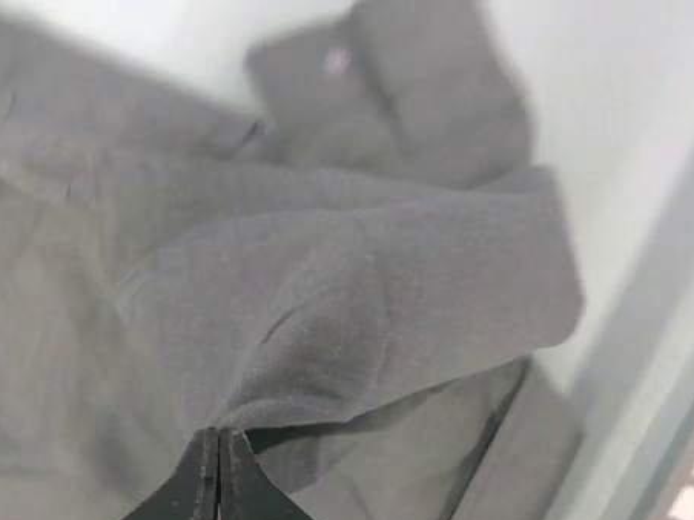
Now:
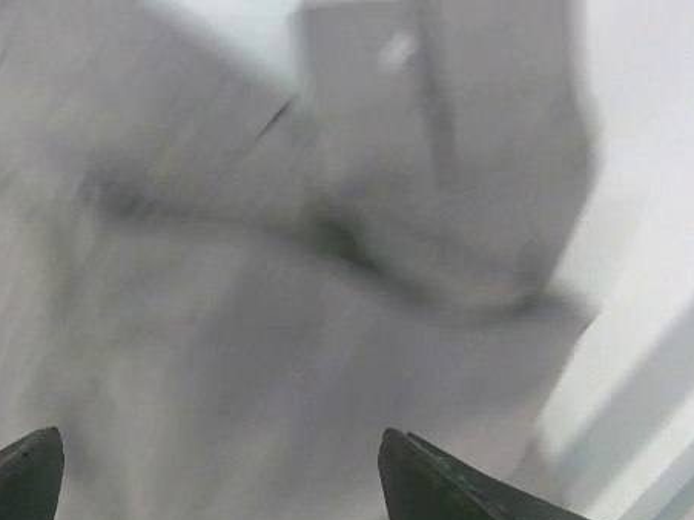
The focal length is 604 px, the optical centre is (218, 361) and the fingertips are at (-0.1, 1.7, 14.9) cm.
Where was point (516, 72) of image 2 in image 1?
[442, 58]
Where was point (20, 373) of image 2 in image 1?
[62, 403]
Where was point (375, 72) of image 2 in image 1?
[323, 84]
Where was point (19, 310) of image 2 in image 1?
[53, 346]
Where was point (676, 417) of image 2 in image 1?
[665, 342]
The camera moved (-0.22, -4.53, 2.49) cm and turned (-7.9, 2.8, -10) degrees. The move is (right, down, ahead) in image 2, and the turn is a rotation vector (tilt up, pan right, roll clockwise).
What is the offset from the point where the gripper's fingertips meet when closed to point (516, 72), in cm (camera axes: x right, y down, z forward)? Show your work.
Match in image 1: (442, 58)
Lens distortion: small
Corrected for the turn = (442, 58) rotated by (7.9, -2.8, 10) degrees = (484, -1)
Parallax in y = -1 − 72 = -73 px
Pixels from centre = -1 − 361 = -362 px
Depth = (focal length × move down − pixels from centre × move ahead) / parallax = (604 × (-4.53) − (-362) × 2.49) / (-73) = (-2736.12 − (-901.38)) / (-73) = -1834.74 / (-73) = 25.1 cm
Right of the camera ≈ 12.6 cm
Down from the camera ≈ -12.1 cm
Offset = (right, down, depth) − fingertips = (12.6, -12.1, 25.1) − (-0.1, 1.7, 14.9) = (12.7, -13.8, 10.2) cm
Between the fingers? no
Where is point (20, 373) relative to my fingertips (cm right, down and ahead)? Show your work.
Match in image 1: (62, 403)
Lens distortion: small
Corrected for the turn = (62, 403) rotated by (7.9, -2.8, 10) degrees = (32, 289)
Parallax in y = 289 − 373 = -84 px
Pixels from centre = 289 − 361 = -72 px
Depth = (focal length × move down − pixels from centre × move ahead) / parallax = (604 × (-4.53) − (-72) × 2.49) / (-84) = (-2736.12 − (-179.28)) / (-84) = -2556.84 / (-84) = 30.4 cm
Right of the camera = (x − centre x) × depth / focal length = (20 − 218) × 30.4 / 604 = -10.0 cm
Down from the camera = (y − centre y) × depth / focal length = (373 − 361) × 30.4 / 604 = 0.6 cm
Offset = (right, down, depth) − fingertips = (-10.0, 0.6, 30.4) − (-0.1, 1.7, 14.9) = (-9.9, -1.1, 15.5) cm
Between the fingers? no
